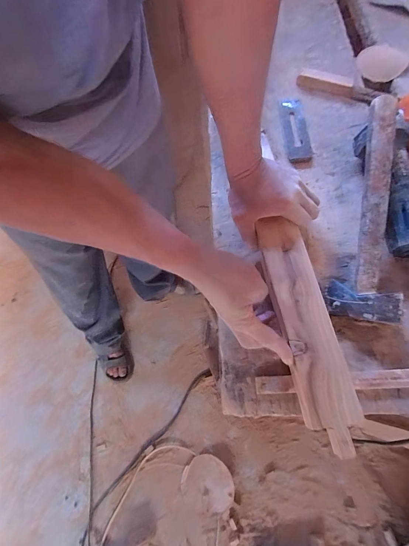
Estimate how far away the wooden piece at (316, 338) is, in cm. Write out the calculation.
Edges: (269, 218), (347, 458)
Actual span: about 32.1 cm
Span in the image = sqrt((347 - 269)^2 + (458 - 218)^2) = 252 px
Focal length: about 290 px
Distance = focal length * actual span / span in the image = 290 * 32.1 / 252 = 36.9 cm
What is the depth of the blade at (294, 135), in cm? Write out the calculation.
Edges: (287, 99), (301, 163)
Actual span: about 12.2 cm
Span in the image = sqrt((301 - 287)^2 + (163 - 99)^2) = 66 px
Distance = focal length * actual span / span in the image = 290 * 12.2 / 66 = 53.6 cm
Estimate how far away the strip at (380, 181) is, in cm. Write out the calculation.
Edges: (385, 93), (367, 293)
Actual span: about 28.5 cm
Span in the image = sqrt((385 - 367)^2 + (293 - 93)^2) = 201 px
Distance = focal length * actual span / span in the image = 290 * 28.5 / 201 = 41.1 cm
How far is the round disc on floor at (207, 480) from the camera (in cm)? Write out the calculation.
Edges: (209, 454), (209, 513)
Actual span: about 18.7 cm
Span in the image = 513 - 454 = 59 px
Distance = focal length * actual span / span in the image = 290 * 18.7 / 59 = 91.9 cm
